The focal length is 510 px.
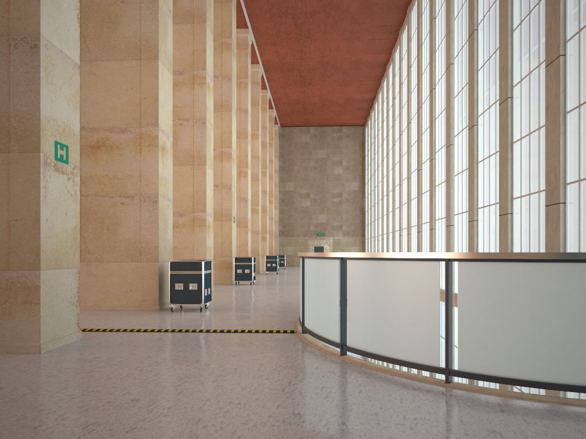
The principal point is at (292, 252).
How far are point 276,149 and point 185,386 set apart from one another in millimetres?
56723

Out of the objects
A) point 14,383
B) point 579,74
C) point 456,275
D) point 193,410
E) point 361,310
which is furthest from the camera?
point 456,275

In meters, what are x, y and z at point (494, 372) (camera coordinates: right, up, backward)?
(2.53, -1.52, -6.38)

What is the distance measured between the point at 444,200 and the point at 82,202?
1573cm

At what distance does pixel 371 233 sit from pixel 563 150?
1687 inches

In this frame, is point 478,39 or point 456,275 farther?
point 456,275

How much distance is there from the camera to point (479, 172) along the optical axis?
18.5 meters

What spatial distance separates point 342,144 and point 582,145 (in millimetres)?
52247

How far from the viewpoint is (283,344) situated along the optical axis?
383 inches

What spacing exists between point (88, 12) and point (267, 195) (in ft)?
110

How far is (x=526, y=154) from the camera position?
46.8 feet

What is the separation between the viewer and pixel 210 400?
605 cm

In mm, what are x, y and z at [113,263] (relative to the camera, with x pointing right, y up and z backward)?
(-5498, -342, -15520)

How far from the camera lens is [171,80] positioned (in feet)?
55.2

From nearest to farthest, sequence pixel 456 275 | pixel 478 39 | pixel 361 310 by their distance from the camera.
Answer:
pixel 361 310, pixel 478 39, pixel 456 275

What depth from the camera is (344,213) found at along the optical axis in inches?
2454

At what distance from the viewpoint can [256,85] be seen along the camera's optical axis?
4180 cm

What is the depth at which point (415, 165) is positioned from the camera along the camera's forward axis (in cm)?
3051

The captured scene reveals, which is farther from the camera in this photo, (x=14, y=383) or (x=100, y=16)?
(x=100, y=16)

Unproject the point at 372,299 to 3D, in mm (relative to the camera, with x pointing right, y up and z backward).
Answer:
(1226, -721, -7833)

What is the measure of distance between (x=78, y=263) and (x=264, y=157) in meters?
39.3

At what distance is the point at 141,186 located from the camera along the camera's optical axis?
1548cm

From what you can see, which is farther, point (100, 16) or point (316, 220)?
point (316, 220)
